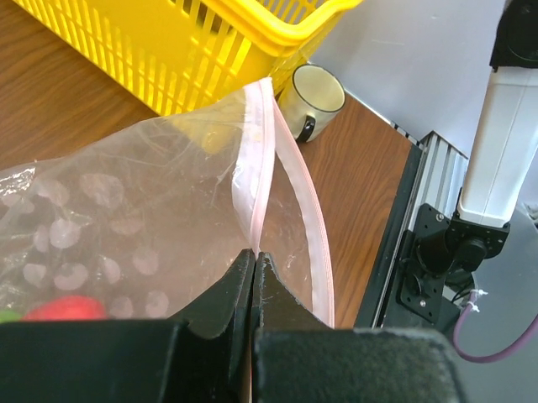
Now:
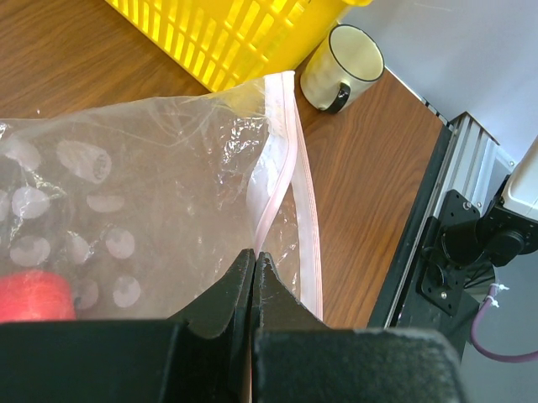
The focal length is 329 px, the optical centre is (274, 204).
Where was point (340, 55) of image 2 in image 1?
[303, 91]
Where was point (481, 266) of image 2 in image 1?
[458, 273]
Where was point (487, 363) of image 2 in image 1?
[473, 367]
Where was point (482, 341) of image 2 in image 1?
[463, 345]
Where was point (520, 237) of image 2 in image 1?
[482, 243]
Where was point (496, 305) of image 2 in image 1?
[476, 309]
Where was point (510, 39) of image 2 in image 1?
[459, 65]
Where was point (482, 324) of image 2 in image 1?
[463, 329]
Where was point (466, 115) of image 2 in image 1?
[434, 134]
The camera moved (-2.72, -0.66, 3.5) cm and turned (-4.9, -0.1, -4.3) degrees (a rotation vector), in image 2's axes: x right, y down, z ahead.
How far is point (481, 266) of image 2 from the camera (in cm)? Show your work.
In image 1: (458, 273)
Lens distortion: small
Corrected for the turn = (458, 273) rotated by (4.9, 0.1, 4.3) degrees = (451, 257)
Parallax in x = 451 - 481 = -30 px
Pixels from centre = 451 - 274 = 177 px
Depth = (focal length * move right - pixels from centre * move ahead) / parallax = (329 * (-2.72) - 177 * 3.5) / (-30) = (-894.88 - 619.5) / (-30) = -1514.38 / (-30) = 50.5 cm
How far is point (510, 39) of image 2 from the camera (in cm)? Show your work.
In image 1: (459, 65)
Lens distortion: small
Corrected for the turn = (459, 65) rotated by (4.9, 0.1, 4.3) degrees = (478, 46)
Parallax in x = 478 - 510 = -32 px
Pixels from centre = 478 - 274 = 204 px
Depth = (focal length * move right - pixels from centre * move ahead) / parallax = (329 * (-2.72) - 204 * 3.5) / (-32) = (-894.88 - 714) / (-32) = -1608.88 / (-32) = 50.3 cm
